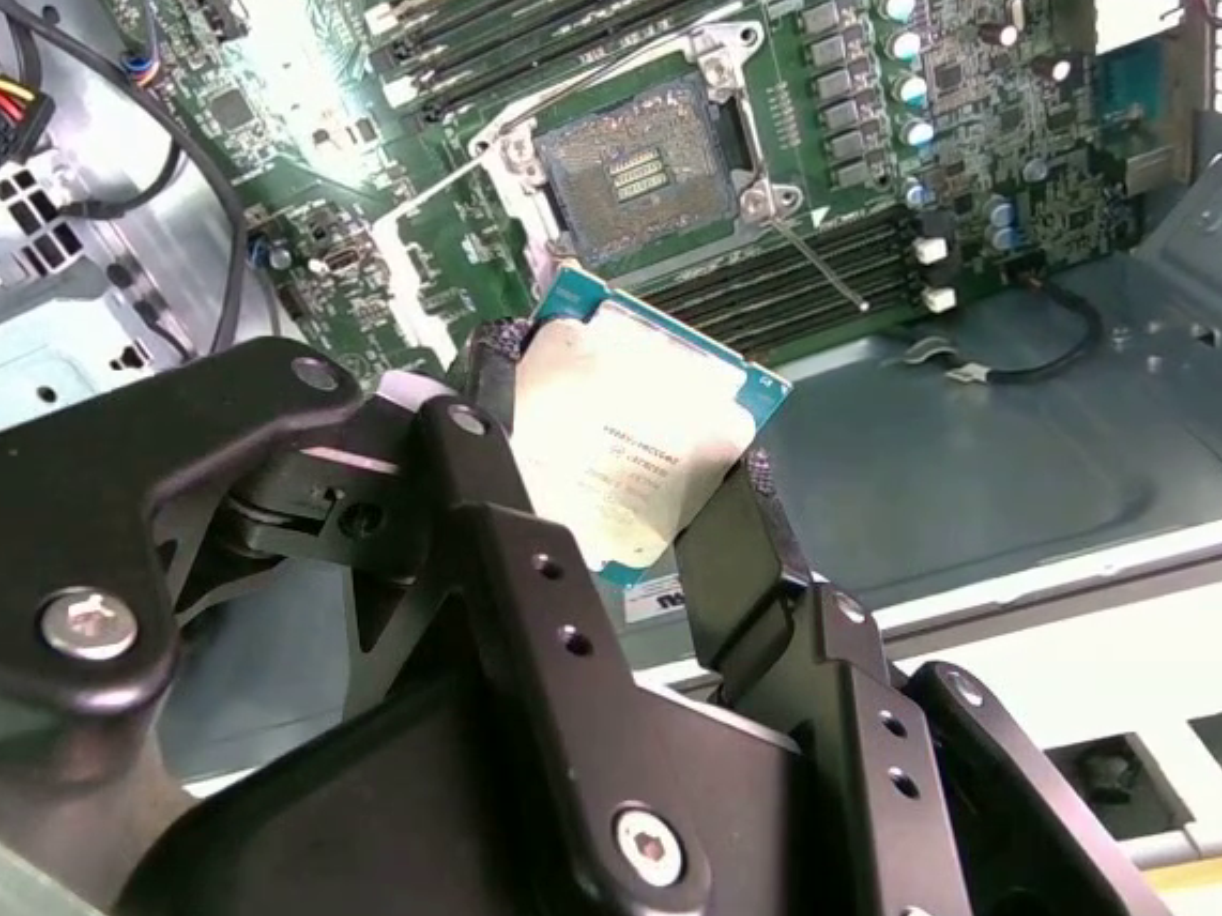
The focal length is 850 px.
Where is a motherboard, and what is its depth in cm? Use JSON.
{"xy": [812, 163], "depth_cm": 29.2}
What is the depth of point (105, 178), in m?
0.315
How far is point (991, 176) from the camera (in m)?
0.293
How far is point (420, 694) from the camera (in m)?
0.075
